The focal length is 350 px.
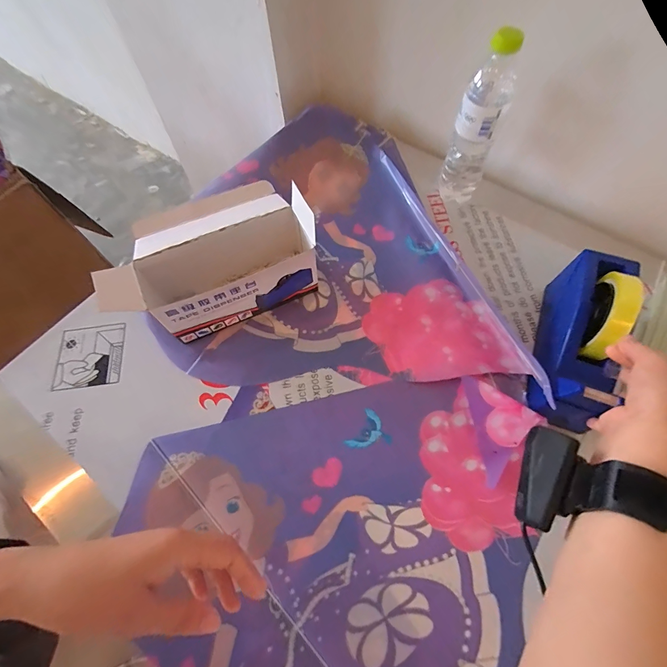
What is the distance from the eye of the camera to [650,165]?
47.1cm

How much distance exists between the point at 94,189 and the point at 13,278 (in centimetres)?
64.3

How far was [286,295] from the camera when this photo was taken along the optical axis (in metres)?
0.495

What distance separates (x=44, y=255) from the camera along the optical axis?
785mm

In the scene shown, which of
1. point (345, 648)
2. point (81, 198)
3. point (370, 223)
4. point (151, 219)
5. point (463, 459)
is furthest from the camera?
point (81, 198)

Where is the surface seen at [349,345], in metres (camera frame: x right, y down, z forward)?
(0.022, 0.018, 0.488)

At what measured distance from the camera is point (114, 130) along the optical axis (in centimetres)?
133.7

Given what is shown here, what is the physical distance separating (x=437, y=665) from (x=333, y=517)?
0.527ft

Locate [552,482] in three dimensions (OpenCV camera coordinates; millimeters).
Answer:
(156, 106, 247)

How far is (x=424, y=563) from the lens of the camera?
0.370 meters

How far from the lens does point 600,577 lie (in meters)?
0.200

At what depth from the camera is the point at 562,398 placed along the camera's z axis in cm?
36.7

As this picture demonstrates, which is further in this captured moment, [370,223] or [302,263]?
[370,223]

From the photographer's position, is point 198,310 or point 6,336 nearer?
point 198,310

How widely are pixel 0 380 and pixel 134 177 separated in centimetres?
103.9

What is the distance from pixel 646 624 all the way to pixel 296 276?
16.57 inches

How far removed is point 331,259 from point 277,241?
0.091 metres

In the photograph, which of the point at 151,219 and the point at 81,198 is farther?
the point at 81,198

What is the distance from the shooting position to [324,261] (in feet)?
1.777

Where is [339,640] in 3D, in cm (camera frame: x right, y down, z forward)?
(0.6, 30.1, 34.1)

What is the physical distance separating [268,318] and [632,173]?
549 mm

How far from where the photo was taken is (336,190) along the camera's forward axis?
0.594 m

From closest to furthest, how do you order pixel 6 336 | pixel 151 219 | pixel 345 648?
pixel 345 648, pixel 151 219, pixel 6 336
